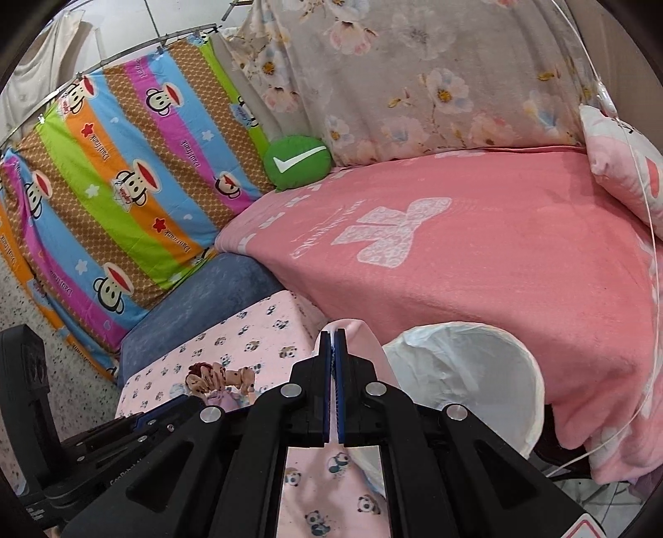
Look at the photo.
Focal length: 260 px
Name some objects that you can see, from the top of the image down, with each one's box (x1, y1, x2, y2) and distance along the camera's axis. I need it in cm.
- green round pillow: [263, 135, 333, 190], 118.2 cm
- blue cushion: [118, 253, 284, 387], 85.2 cm
- white laundry basket: [350, 322, 544, 495], 33.2 cm

